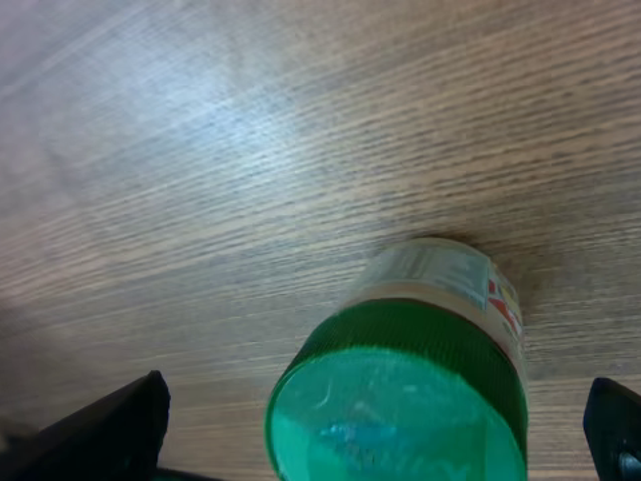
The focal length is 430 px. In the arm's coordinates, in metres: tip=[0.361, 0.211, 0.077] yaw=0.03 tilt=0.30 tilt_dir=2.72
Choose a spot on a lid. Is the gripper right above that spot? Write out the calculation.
Lid: at (397, 406)
Spot straight below the gripper: (380, 388)
Error right in the image ≈ 0.004 m
Error up in the image ≈ -0.004 m
Image right, in the arm's axes = (cos(yaw), sin(yaw)) = (cos(0.03), sin(0.03)) = (1.000, 0.030)
Image up, in the arm's axes = (-sin(yaw), cos(yaw)) = (-0.030, 1.000)
Move = error right × image right + error up × image up = 0.004 × (1.000, 0.030) + (-0.004) × (-0.030, 1.000) = (0.004, -0.004) m
Target = tip + move = (0.361, 0.211) + (0.004, -0.004) = (0.365, 0.207) m
Length of the move = √(0.004² + (-0.004)²) = 0.006 m
Lined up (within 0.02 m)? 0.006 < 0.02, so yes
